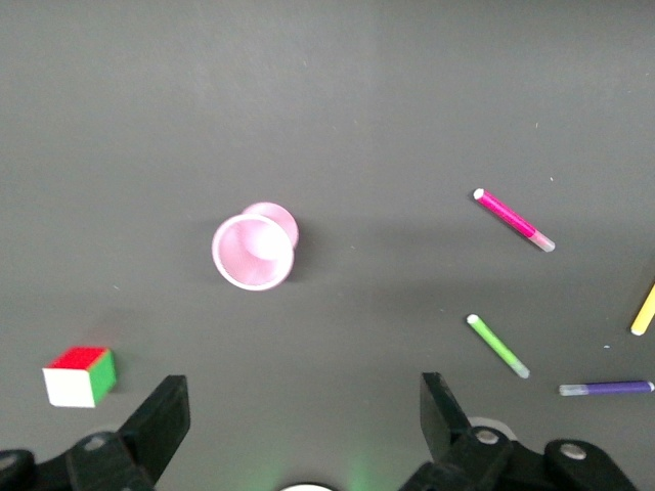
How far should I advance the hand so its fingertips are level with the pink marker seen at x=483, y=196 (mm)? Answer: About 358 millimetres.
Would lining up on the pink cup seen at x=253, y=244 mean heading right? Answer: No
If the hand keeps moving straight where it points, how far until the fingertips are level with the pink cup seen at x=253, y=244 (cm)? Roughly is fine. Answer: Something like 38 centimetres.
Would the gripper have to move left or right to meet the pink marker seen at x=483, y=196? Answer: Right!
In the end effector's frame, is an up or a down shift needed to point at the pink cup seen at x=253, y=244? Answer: It's up in the gripper's frame.
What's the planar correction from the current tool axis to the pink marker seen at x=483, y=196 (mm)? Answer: Go 207 millimetres right and 100 millimetres up.
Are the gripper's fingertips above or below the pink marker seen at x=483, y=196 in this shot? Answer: The gripper's fingertips appear below the pink marker seen at x=483, y=196 in the shot.
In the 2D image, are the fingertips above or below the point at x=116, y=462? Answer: In the 2D image, the fingertips are above the point at x=116, y=462.
